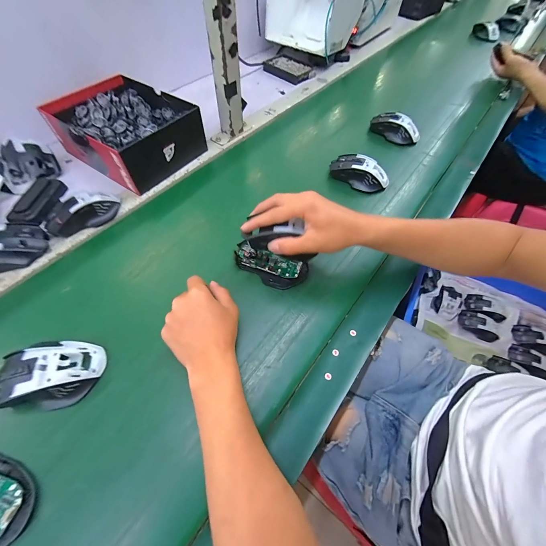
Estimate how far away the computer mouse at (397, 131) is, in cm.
60.9
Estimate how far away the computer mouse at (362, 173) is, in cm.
51.7
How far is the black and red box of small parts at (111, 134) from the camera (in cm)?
52.5
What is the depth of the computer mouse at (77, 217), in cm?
43.9
